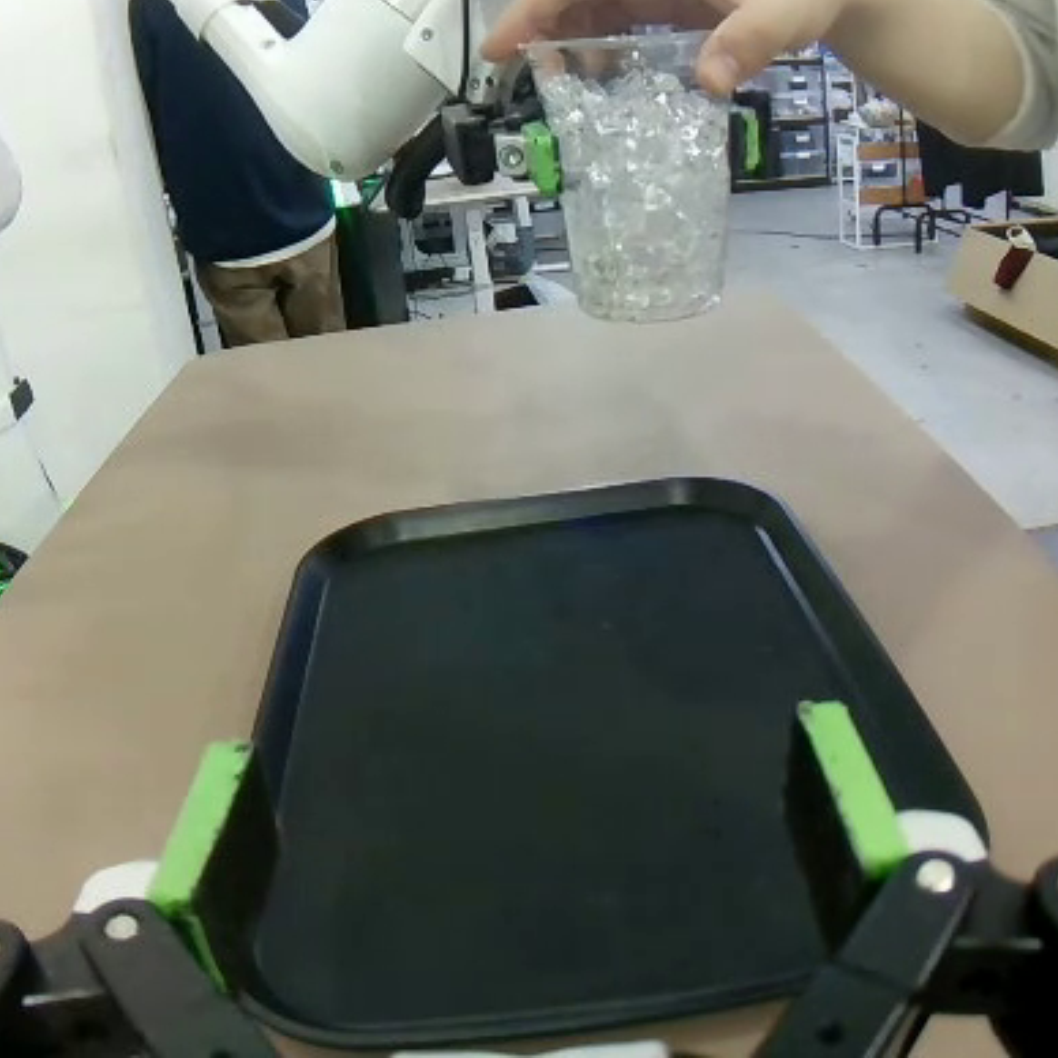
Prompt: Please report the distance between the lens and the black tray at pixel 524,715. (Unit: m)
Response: 0.384 metres, roughly.

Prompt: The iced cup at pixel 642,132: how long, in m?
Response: I'd say 0.103 metres.

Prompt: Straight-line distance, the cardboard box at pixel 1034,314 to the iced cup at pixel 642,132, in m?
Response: They're about 3.094 metres apart.

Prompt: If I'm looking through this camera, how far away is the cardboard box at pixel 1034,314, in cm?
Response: The cardboard box at pixel 1034,314 sits about 277.6 centimetres away.

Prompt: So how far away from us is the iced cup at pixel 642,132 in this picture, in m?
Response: Around 0.329 metres.

